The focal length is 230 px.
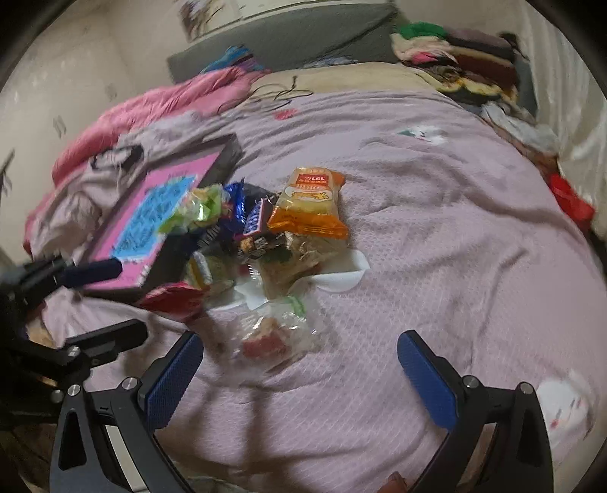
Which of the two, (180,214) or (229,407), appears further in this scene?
(180,214)

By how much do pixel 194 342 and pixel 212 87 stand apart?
107.6 centimetres

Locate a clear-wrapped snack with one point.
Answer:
[271,336]

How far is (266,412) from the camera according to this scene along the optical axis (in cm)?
12.5

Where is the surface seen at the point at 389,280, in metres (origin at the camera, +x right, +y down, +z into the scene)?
(0.062, 0.010, 0.155)

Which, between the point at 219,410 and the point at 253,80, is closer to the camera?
the point at 219,410

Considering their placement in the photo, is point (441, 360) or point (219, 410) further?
point (219, 410)

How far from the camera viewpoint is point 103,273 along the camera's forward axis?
0.429 feet

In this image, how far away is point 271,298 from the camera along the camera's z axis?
0.561 ft

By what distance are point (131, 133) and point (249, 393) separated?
2.767 feet

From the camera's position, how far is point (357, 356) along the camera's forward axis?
131mm

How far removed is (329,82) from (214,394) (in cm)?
102.2

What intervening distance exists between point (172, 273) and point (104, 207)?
352mm

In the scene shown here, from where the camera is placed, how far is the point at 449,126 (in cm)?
28.1

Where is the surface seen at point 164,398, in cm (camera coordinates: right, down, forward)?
(-5.0, 4.9, 6.4)

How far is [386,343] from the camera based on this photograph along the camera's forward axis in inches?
5.16

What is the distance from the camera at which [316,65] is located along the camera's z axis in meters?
1.247

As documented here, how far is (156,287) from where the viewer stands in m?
0.185
